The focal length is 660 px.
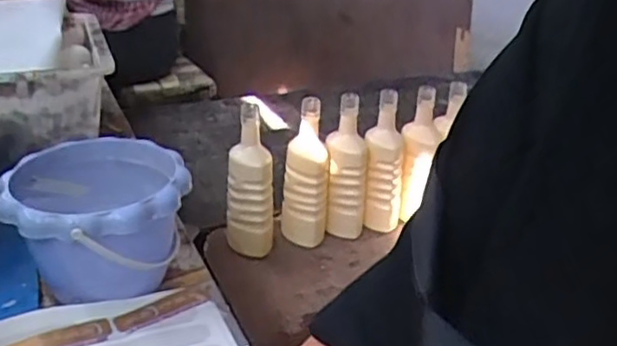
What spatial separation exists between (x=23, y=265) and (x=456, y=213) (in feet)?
1.620

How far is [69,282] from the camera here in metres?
0.563

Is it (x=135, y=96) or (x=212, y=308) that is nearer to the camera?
(x=212, y=308)

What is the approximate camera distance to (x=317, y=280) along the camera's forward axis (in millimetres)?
1085

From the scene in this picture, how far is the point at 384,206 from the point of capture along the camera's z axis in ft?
4.043

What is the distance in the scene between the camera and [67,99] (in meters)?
0.747

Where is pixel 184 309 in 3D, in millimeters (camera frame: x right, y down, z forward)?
(-109, 120, 580)

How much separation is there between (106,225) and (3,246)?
23.5 centimetres

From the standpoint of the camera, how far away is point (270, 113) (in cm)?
174.6

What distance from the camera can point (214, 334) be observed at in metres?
0.551

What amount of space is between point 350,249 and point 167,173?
605 mm

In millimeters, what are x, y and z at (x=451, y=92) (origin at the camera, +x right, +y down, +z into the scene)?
(267, -151, 1231)

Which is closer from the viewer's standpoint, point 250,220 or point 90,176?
point 90,176

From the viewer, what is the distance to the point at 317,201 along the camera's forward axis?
3.777 ft

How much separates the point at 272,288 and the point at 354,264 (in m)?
0.164

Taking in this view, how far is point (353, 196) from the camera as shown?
119.1cm

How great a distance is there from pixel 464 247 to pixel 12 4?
92.0cm

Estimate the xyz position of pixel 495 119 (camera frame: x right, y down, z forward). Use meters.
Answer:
(0.077, -0.022, 0.274)

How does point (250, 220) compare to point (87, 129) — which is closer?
point (87, 129)

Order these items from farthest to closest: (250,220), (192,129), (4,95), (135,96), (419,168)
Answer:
(135,96)
(192,129)
(419,168)
(250,220)
(4,95)

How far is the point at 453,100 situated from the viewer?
125.3 centimetres

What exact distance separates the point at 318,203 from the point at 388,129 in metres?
0.194

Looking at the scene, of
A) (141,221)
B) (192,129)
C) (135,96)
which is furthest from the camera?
(135,96)
